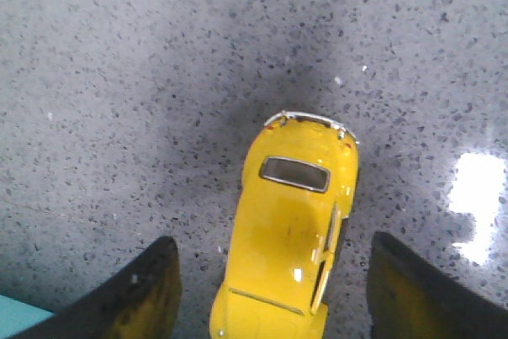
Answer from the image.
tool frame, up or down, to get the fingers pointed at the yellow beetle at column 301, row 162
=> up
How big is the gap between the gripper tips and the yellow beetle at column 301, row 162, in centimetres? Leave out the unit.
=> 4.7
